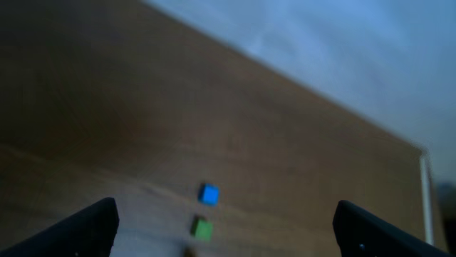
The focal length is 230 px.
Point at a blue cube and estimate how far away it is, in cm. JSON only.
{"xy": [209, 191], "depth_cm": 41.7}
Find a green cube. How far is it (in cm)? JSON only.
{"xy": [201, 231], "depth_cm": 38.8}
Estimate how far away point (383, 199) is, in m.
0.677
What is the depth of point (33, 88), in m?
0.368
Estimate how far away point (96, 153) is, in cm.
37.8
